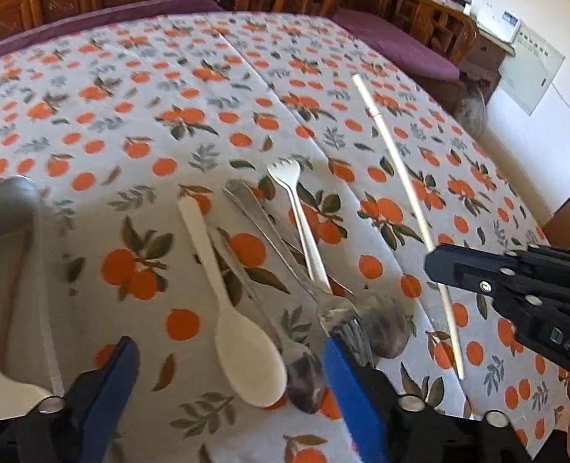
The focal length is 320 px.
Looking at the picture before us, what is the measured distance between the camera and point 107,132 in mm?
266

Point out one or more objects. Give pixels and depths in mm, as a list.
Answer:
- white spoon (13, 397): 113 mm
- cream spoon (233, 315): 191 mm

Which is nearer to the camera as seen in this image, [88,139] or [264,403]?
[264,403]

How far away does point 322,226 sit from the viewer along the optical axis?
0.253m

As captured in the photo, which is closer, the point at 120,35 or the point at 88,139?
the point at 88,139

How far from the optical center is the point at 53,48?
14.64 inches

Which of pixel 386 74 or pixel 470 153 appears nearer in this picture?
pixel 470 153

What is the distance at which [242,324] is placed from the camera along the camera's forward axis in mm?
188

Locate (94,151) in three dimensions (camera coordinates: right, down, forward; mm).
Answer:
(-169, -77, 249)

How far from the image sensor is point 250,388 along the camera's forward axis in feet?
0.510

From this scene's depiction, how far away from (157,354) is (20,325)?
0.098m

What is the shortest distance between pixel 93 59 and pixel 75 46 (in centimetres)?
8.8

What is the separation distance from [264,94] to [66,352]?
1.077 feet

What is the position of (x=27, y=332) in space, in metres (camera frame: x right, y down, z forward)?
(-0.163, 0.063, 0.150)

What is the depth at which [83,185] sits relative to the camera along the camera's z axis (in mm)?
225

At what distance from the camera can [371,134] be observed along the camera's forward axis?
349 millimetres

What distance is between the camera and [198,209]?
22.7 centimetres

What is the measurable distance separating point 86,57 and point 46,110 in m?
0.144
